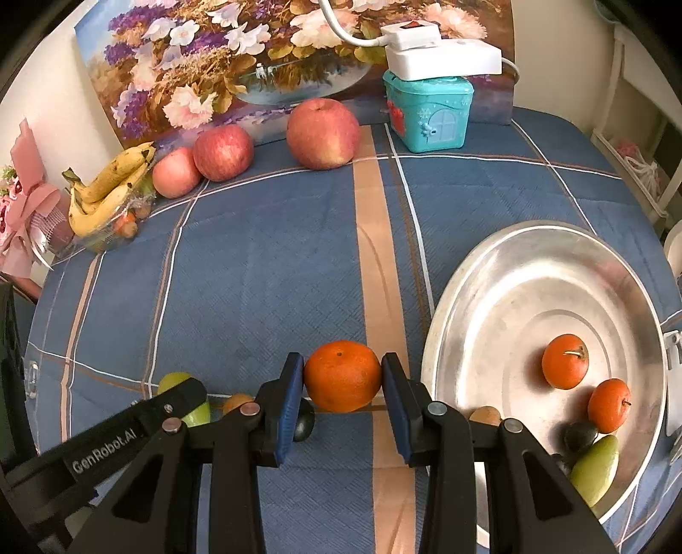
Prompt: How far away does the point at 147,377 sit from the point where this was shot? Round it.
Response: 18 centimetres

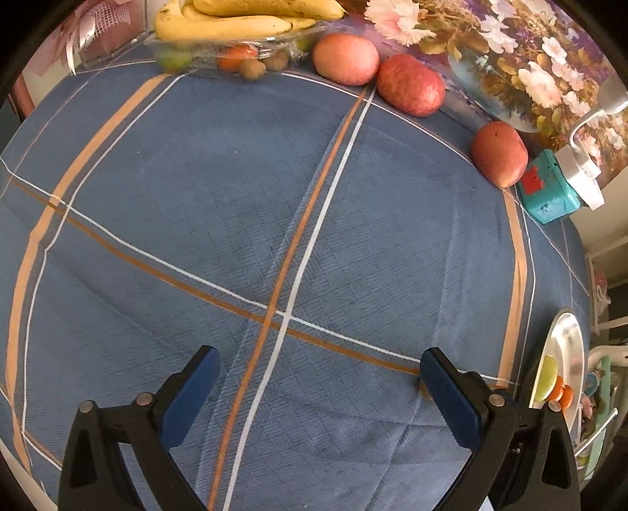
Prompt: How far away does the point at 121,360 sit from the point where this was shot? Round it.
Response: 10 centimetres

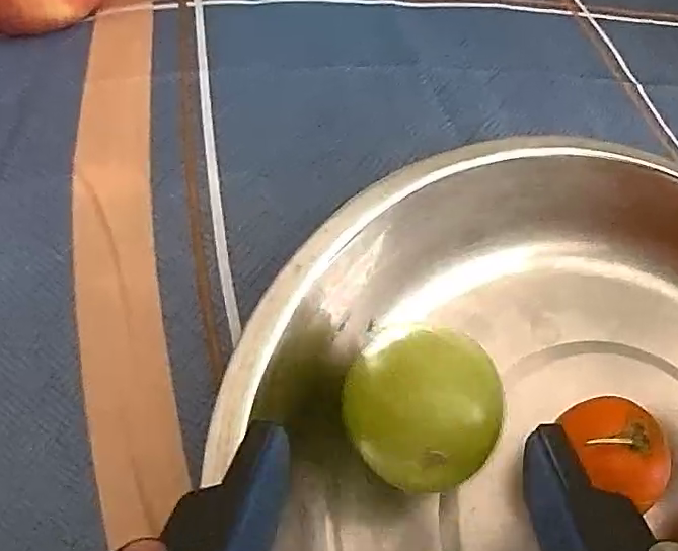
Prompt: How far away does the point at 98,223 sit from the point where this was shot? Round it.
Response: 18 centimetres

